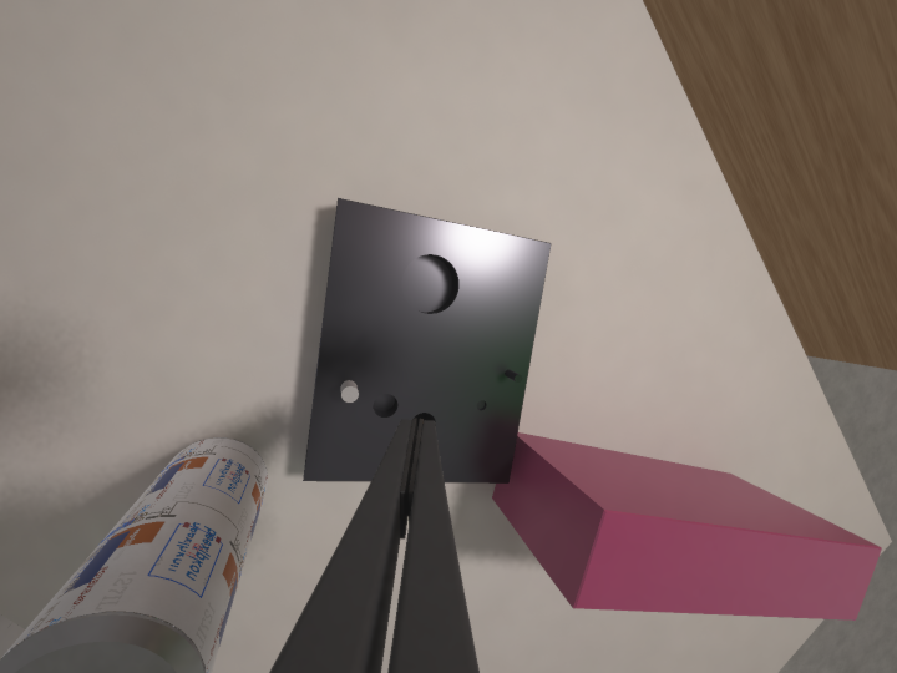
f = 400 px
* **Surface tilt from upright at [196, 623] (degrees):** 0
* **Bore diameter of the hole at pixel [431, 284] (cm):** 3.3
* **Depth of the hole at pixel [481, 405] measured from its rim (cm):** 0.3
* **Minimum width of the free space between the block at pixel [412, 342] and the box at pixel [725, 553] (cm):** 0.4
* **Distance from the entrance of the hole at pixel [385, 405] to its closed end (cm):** 1.1
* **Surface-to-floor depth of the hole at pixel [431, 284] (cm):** 1.3
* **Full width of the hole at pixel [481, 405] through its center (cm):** 0.6
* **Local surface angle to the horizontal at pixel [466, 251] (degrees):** 0
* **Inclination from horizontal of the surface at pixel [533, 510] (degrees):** 90
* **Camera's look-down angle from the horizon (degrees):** 72
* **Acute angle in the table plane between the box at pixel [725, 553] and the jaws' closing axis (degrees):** 14
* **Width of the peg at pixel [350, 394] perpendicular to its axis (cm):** 0.9
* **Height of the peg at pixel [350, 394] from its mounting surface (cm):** 1.3
